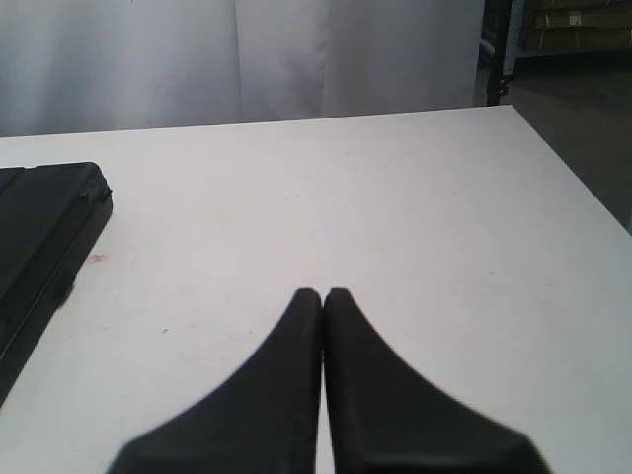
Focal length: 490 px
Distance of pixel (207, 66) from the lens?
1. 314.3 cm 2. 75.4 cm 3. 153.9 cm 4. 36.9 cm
2
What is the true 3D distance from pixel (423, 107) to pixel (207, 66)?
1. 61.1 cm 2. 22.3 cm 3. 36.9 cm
3
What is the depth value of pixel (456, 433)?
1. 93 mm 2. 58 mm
2
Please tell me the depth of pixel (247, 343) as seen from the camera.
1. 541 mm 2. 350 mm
2
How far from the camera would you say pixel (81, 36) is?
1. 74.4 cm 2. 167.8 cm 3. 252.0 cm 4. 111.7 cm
1
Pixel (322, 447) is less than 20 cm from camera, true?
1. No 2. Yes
1
